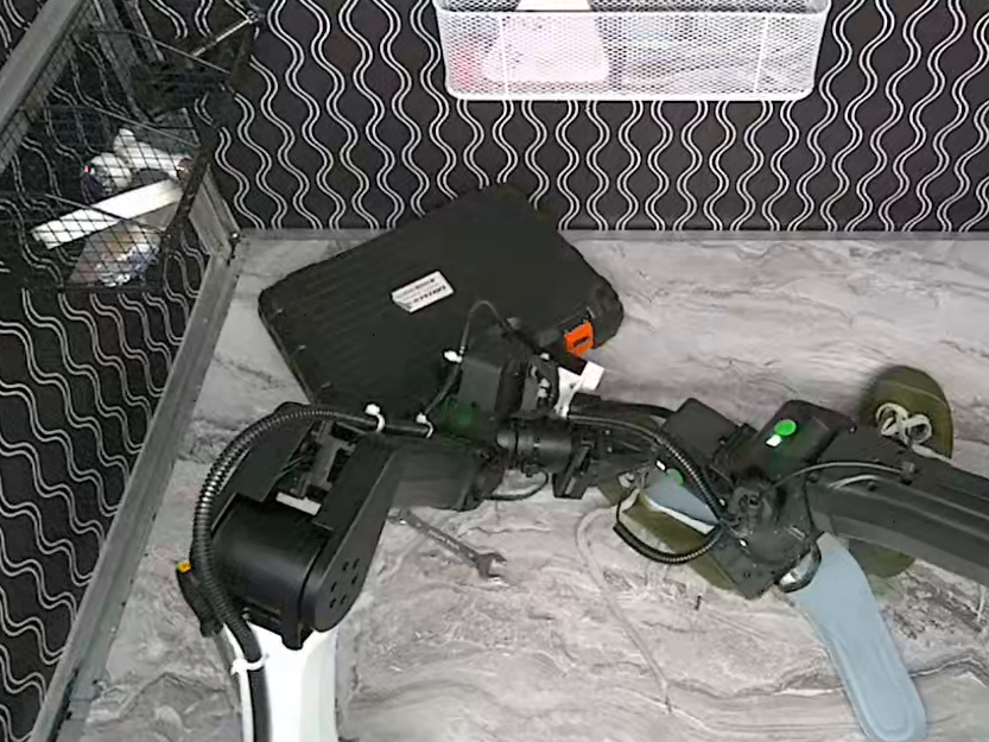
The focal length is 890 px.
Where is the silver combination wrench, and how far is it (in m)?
(485, 559), 0.931 m
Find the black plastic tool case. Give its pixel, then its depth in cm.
(386, 318), 105.8 cm
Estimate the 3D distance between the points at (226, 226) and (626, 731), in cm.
85.9
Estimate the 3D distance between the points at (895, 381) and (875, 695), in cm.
36.2
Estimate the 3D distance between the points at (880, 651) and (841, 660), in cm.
4.0
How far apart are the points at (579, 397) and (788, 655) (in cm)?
32.8
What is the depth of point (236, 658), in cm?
57.0
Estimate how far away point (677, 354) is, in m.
1.111
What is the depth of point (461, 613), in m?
0.899
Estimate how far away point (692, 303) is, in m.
1.168
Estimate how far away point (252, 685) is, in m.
0.564
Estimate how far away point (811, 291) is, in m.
1.172
